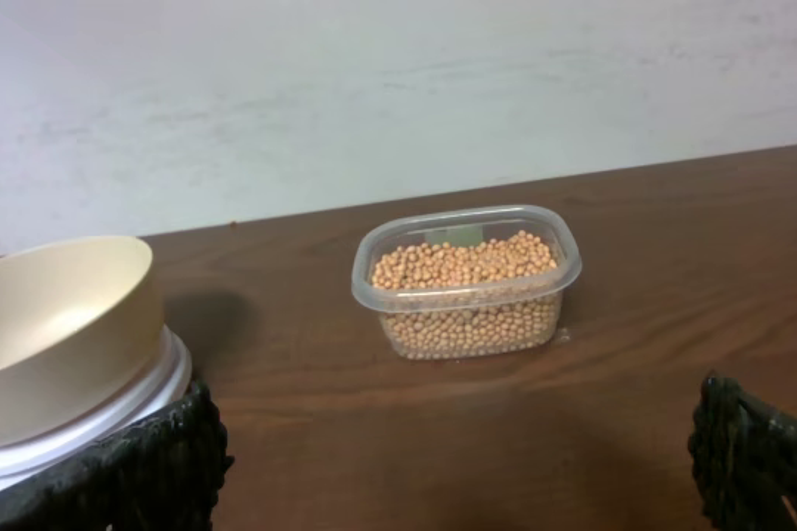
Projected onto the approach axis, the distance from the fingertips to the bowl at (73, 303) comes to 10.0 in.
Laterally, the bowl at (73, 303) lies away from the gripper tips by 11.8 in left.
